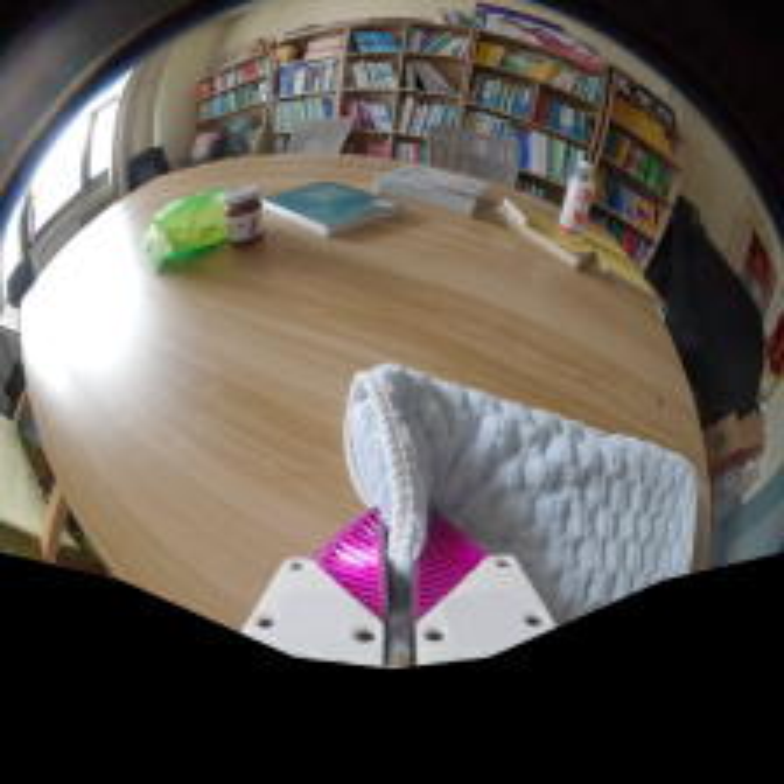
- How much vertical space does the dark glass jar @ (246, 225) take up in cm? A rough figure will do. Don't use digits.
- Nine centimetres
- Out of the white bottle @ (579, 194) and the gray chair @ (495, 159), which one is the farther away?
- The gray chair
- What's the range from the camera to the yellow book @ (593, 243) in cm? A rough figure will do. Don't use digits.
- Fifty-six centimetres
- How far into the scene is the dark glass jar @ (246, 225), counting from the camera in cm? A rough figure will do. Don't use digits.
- Thirty-five centimetres
